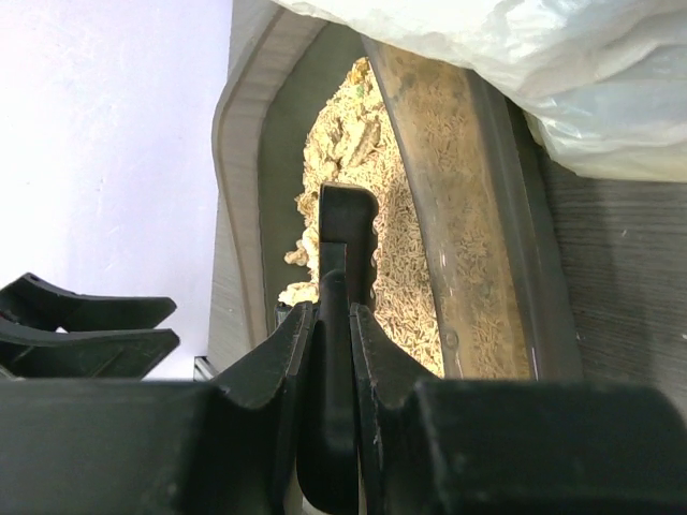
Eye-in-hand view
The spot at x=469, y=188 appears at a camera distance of 18.0 centimetres.
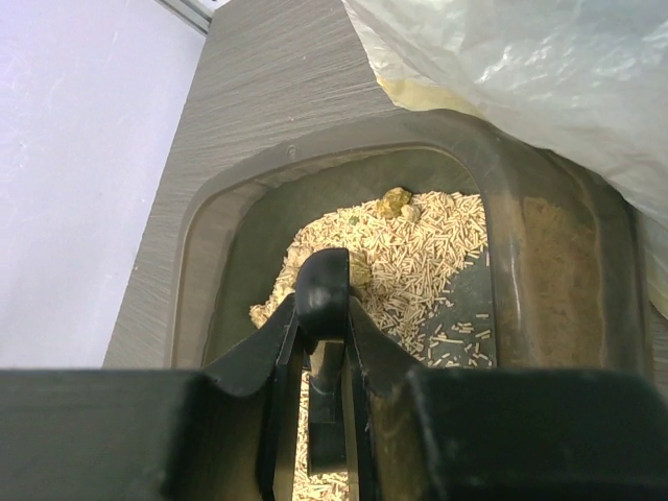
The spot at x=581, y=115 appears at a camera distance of 6.6 centimetres.
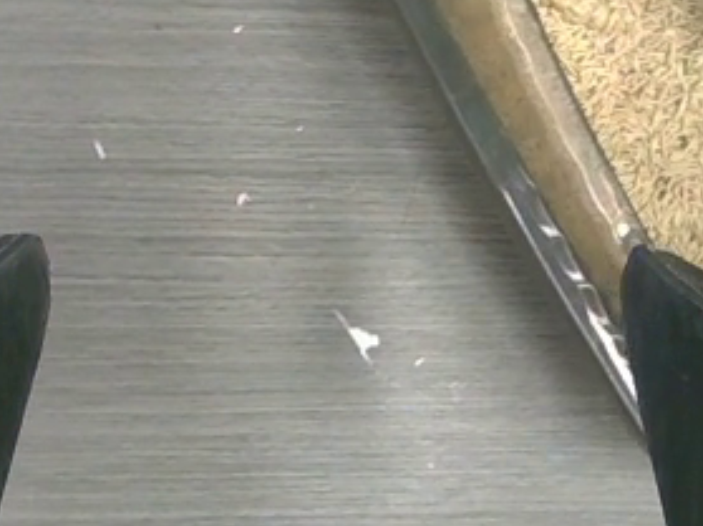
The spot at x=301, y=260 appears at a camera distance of 37.1 centimetres.
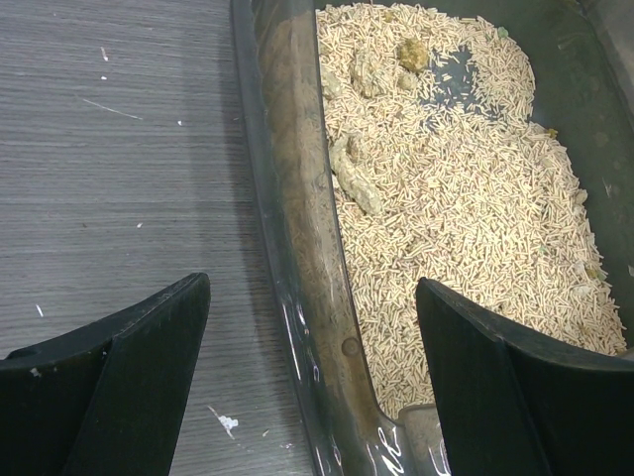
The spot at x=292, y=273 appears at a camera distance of 17.5 centimetres.
